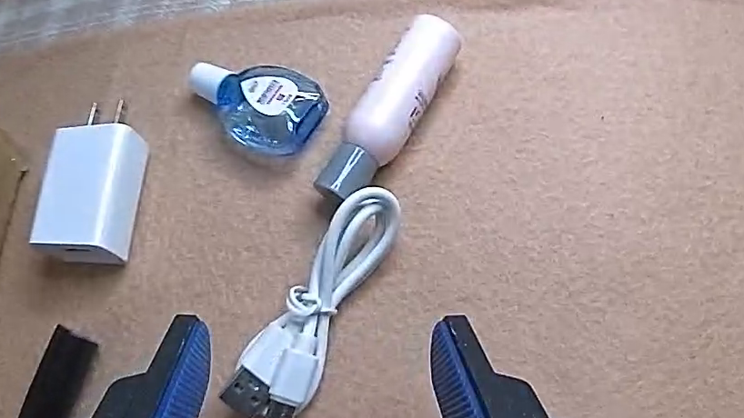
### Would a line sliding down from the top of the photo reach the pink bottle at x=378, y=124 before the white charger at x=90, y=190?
yes

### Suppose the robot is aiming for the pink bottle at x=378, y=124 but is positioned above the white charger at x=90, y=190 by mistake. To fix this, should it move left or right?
right

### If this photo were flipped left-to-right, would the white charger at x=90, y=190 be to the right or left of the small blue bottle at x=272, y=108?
right

